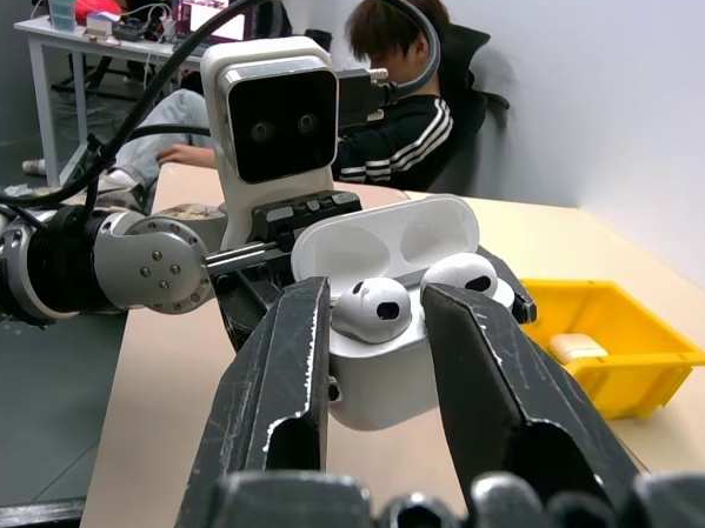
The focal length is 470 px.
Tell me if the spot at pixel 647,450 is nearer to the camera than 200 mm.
no

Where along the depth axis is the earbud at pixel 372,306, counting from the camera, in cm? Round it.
It's about 11 cm away.

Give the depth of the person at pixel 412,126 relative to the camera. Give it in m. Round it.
Somewhere near 0.96 m.

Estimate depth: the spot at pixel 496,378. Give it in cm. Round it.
7 cm or so.

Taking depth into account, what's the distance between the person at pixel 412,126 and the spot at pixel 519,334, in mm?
Approximately 942 mm.

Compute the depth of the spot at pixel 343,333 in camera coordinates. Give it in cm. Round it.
About 11 cm.

